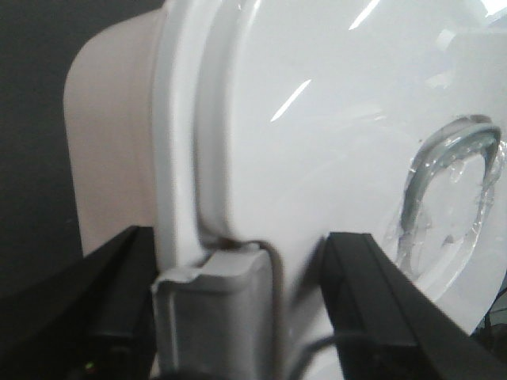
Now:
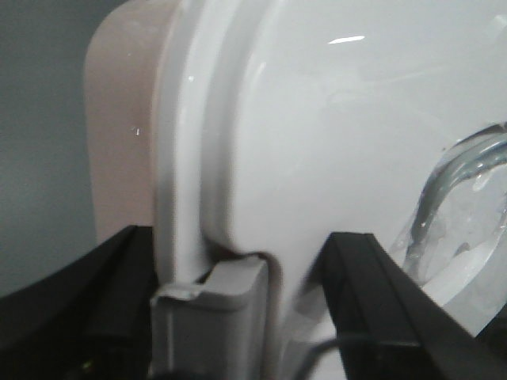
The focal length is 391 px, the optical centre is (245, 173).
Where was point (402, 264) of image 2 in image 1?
[395, 257]
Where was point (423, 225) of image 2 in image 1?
[411, 215]
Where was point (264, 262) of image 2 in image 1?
[264, 252]
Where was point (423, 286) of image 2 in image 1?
[416, 279]
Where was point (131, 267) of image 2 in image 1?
[134, 266]
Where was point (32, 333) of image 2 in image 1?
on the gripper
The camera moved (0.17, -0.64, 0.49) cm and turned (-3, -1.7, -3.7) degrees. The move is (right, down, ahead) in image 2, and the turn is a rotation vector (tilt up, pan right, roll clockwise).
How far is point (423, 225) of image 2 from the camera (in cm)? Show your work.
Same point in image 1: (411, 215)
Lens distortion: small
Corrected for the turn = (411, 215) rotated by (3, 1.7, 3.7) degrees = (422, 206)
Shift in y = 206 - 225 = -19 px
Pixels from centre = 206 - 173 = 33 px
Depth = (focal length * move down - pixels from centre * move ahead) / shift = (391 * (-0.64) - 33 * 0.49) / (-19) = (-250.24 - 16.17) / (-19) = -266.41 / (-19) = 14.0 cm
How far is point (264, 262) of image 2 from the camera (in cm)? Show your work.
Same point in image 1: (264, 252)
Lens distortion: small
Corrected for the turn = (264, 252) rotated by (3, 1.7, 3.7) degrees = (271, 232)
Shift in y = 232 - 262 = -30 px
Pixels from centre = 232 - 173 = 59 px
Depth = (focal length * move down - pixels from centre * move ahead) / shift = (391 * (-0.64) - 59 * 0.49) / (-30) = (-250.24 - 28.91) / (-30) = -279.15 / (-30) = 9.3 cm
